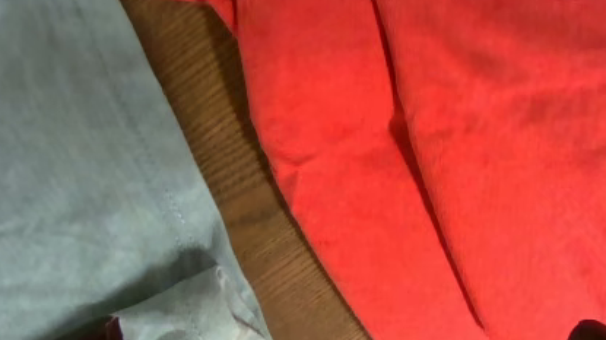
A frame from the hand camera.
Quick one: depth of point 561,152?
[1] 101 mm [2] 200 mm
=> [2] 200 mm
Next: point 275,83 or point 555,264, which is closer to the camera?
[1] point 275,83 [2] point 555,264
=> [1] point 275,83
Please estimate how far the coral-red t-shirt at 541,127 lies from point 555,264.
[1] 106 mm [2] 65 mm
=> [2] 65 mm
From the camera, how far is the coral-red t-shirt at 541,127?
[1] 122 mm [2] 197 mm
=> [2] 197 mm
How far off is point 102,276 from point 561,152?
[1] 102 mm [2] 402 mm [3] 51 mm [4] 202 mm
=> [4] 202 mm
